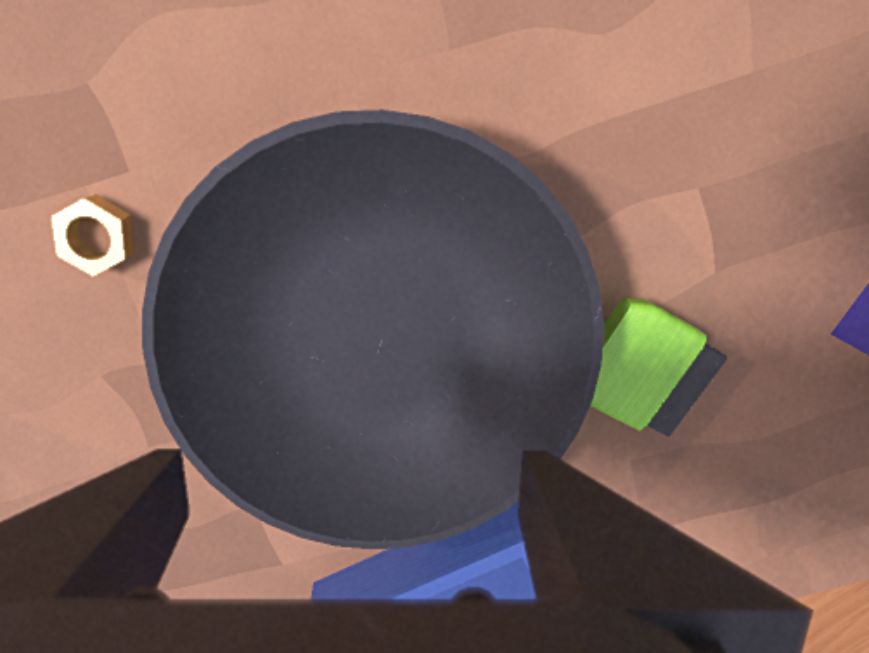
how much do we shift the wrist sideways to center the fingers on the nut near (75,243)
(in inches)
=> 3.5 in to the left
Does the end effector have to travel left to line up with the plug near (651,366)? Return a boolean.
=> false
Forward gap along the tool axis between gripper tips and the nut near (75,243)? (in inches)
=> 3.9 in
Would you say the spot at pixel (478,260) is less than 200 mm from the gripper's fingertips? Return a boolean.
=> true
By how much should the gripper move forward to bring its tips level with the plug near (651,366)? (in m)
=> 0.101 m
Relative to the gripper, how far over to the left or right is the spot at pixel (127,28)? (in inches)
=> 2.6 in to the left
